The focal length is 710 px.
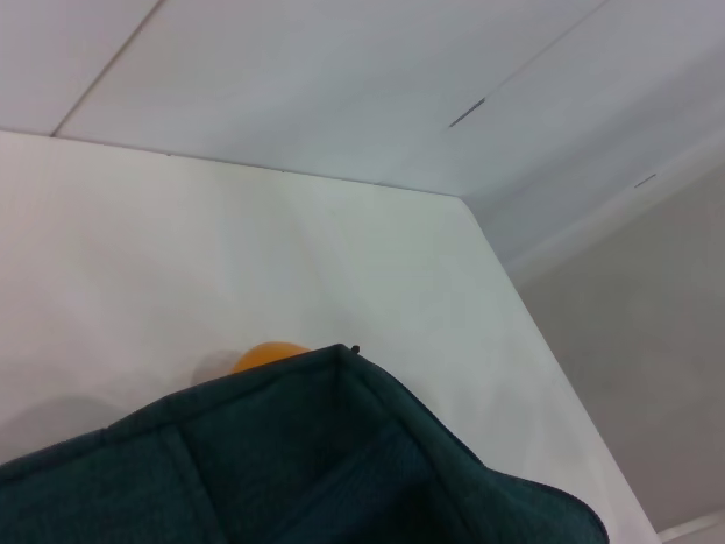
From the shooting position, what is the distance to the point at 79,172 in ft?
1.522

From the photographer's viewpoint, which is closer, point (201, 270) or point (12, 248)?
point (12, 248)

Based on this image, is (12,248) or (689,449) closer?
(12,248)

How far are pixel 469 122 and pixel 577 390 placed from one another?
1.096 metres

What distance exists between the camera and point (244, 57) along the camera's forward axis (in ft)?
1.544

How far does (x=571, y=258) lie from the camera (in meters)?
1.623

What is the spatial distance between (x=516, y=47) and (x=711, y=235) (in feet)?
3.474

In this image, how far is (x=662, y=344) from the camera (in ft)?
5.121

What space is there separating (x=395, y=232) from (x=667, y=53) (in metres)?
0.358

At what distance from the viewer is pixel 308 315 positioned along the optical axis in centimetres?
56.8

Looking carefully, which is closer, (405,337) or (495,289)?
(405,337)

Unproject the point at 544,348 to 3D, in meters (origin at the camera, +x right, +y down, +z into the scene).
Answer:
(0.226, 0.096, 0.889)

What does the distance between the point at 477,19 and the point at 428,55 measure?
4.6 centimetres

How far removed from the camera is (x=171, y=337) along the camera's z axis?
45.0 centimetres

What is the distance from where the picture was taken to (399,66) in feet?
1.864

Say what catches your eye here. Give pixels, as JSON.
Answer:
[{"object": "pear", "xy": [269, 357]}]

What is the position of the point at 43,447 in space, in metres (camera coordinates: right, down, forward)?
(-0.157, 0.087, 0.351)

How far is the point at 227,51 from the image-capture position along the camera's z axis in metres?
0.457
